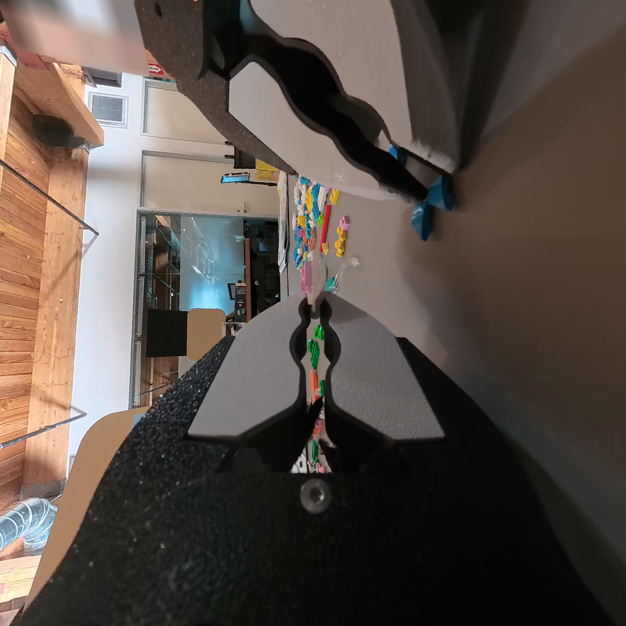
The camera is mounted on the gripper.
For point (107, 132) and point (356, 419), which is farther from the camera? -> point (107, 132)
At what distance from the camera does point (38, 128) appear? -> 126.5 inches
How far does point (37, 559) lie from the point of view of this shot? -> 82.7 inches
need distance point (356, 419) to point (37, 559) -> 141.0 inches
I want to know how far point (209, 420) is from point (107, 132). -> 218.2 inches
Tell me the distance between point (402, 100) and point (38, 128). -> 201.1 inches
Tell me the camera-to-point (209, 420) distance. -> 2.6 inches
